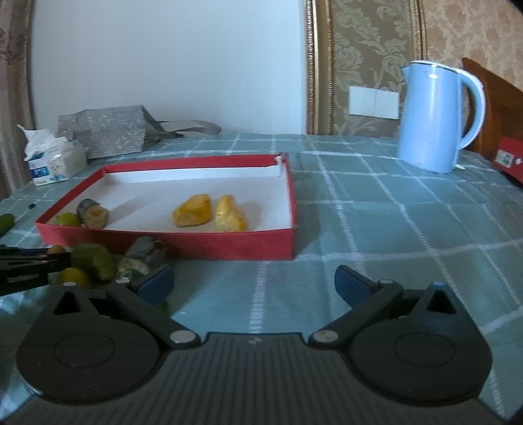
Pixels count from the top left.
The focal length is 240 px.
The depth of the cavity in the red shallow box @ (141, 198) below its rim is 0.031 m.
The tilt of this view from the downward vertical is 59°.
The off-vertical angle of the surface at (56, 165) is 2°.
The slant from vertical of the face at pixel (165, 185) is 87°.
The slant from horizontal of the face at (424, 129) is 80°.
